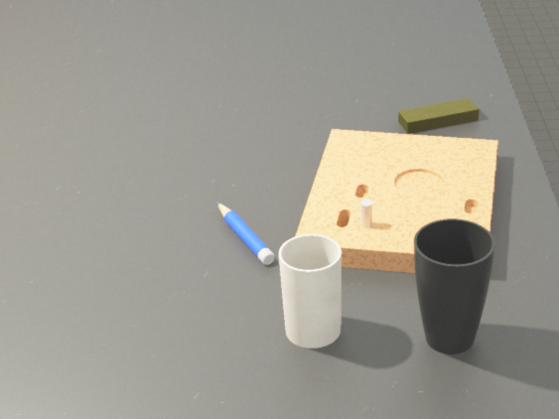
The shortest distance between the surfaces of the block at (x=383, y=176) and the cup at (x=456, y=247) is 5.9 centimetres.
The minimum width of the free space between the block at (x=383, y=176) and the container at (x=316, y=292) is 6.5 centimetres.
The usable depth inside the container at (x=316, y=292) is 7.8 centimetres.
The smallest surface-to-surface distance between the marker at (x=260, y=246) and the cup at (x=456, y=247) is 16.1 centimetres.
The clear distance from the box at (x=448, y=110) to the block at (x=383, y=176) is 3.7 centimetres.
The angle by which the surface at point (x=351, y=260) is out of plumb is 0 deg.
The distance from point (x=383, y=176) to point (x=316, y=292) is 23.7 centimetres.
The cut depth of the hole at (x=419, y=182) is 0.4 centimetres.
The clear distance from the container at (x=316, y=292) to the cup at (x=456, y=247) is 5.8 centimetres.
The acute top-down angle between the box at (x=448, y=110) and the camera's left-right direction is 16 deg.
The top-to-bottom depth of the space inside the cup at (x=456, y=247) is 9.4 centimetres.
